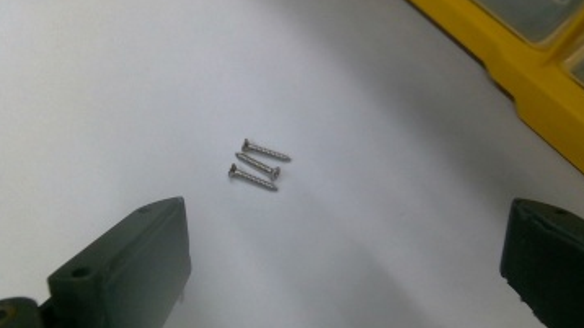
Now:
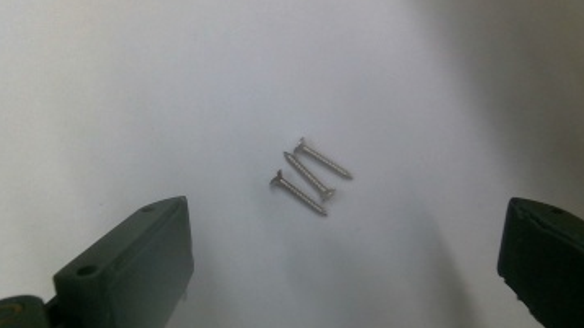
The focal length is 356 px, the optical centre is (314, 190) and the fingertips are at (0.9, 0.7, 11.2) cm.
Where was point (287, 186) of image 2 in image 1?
[242, 175]
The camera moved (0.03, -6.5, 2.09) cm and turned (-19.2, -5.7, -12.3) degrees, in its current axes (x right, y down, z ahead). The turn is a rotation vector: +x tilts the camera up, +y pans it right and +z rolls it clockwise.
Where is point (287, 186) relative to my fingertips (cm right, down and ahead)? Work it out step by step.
Match in image 1: (242, 175)
Lens distortion: small
Without the rotation = (242, 175) rotated by (19.2, 5.7, 12.3) degrees = (293, 38)
Disparity in y = 38 - 186 = -148 px
Pixels from centre = 38 - 190 = -152 px
Depth = (focal length * move down - pixels from centre * move ahead) / disparity = (356 * (-6.5) - (-152) * 2.09) / (-148) = (-2314 - (-317.68)) / (-148) = -1996.32 / (-148) = 13.5 cm
Right of the camera = (x - centre x) * depth / focal length = (287 - 314) * 13.5 / 356 = -1.0 cm
Down from the camera = (y - centre y) * depth / focal length = (186 - 190) * 13.5 / 356 = -0.2 cm
Offset = (right, down, depth) - fingertips = (-1.0, -0.2, 13.5) - (0.9, 0.7, 11.2) = (-1.9, -0.9, 2.3) cm
Between the fingers? no
